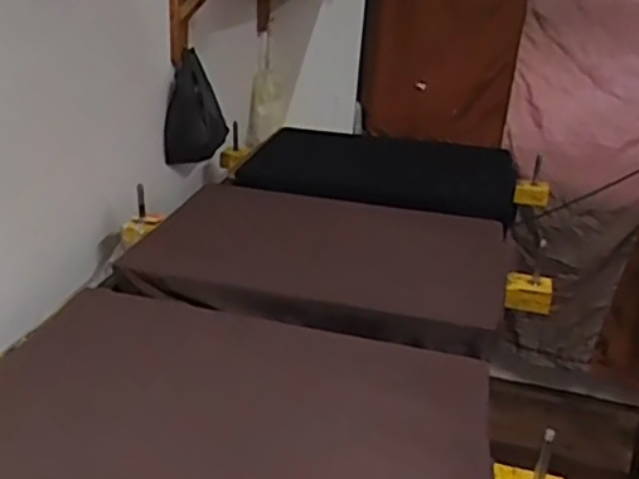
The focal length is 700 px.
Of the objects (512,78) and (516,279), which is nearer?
(516,279)

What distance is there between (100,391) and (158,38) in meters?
0.800

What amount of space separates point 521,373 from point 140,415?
1735 millimetres

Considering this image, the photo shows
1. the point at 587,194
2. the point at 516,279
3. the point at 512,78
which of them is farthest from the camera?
the point at 587,194

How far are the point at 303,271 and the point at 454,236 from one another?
14.02 inches

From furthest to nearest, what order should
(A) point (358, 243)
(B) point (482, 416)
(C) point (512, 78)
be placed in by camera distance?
(C) point (512, 78), (A) point (358, 243), (B) point (482, 416)

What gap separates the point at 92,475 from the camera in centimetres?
92.7

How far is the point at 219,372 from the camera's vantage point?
966mm

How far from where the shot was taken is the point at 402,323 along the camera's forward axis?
1.051 meters

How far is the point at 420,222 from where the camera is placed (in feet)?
4.625

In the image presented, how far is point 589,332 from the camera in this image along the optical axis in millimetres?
2131

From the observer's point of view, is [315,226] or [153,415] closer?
[153,415]

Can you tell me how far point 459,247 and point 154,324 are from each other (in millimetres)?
706

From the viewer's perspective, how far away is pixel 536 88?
185.2cm

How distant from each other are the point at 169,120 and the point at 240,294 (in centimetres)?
60.3

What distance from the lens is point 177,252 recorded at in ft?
5.281

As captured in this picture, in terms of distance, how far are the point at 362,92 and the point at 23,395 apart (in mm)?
1443

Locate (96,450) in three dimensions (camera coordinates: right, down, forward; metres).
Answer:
(-0.299, 0.283, 0.935)

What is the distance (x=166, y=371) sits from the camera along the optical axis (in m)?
0.970

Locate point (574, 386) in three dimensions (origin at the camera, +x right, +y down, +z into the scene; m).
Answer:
(0.858, 0.495, 2.394)

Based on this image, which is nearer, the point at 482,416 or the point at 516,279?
the point at 482,416

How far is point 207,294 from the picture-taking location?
1.114 meters

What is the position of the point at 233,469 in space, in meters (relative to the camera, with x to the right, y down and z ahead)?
(-0.115, 0.308, 0.938)
